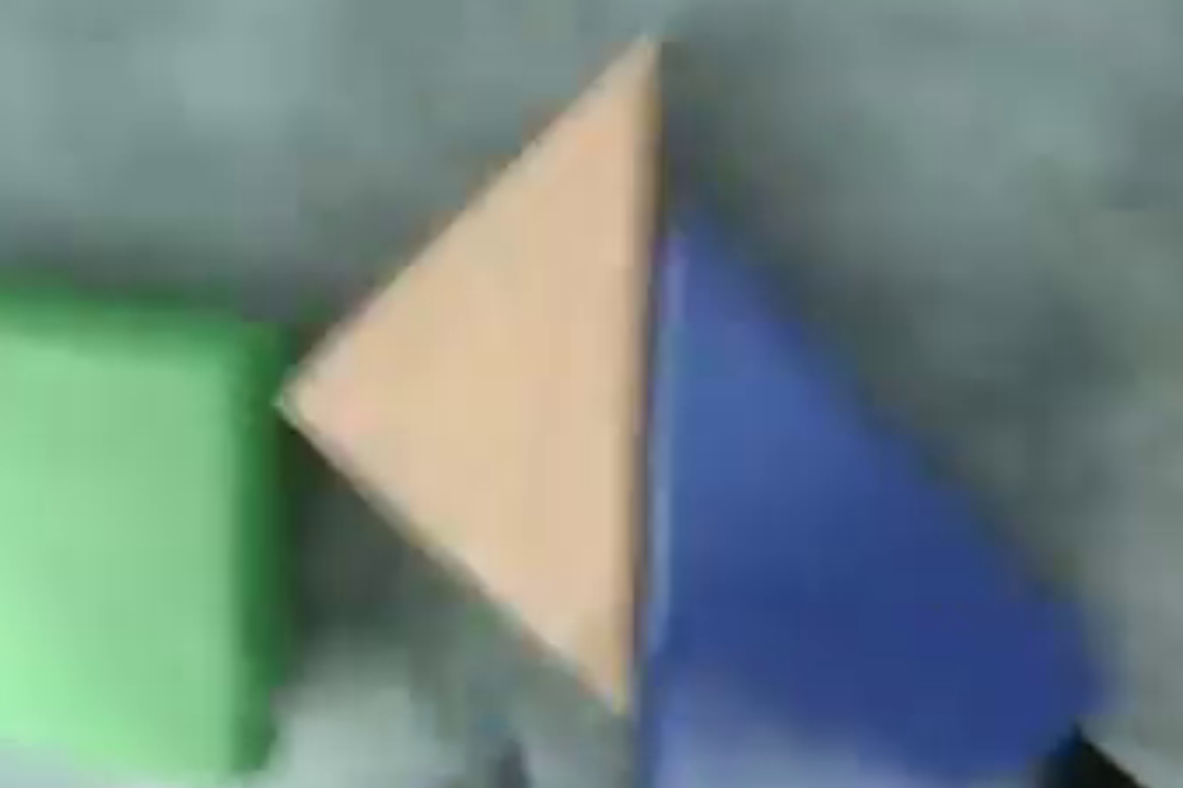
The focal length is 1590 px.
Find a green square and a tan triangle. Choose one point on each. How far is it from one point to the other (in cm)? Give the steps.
Green square: pixel (26, 516), depth: about 11.2 cm
Tan triangle: pixel (512, 411), depth: about 10.9 cm
Gap across the image: about 3.5 cm
Depth gap = 11.2 - 10.9 = 0.3 cm
Straight-line distance = sqrt(gap across the image^2 + depth gap^2) = sqrt(3.5^2 + 0.3^2) = 3.5 cm
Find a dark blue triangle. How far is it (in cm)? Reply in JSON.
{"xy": [813, 555], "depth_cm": 11.3}
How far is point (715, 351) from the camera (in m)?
0.107
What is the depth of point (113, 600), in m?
0.114
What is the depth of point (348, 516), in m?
0.120
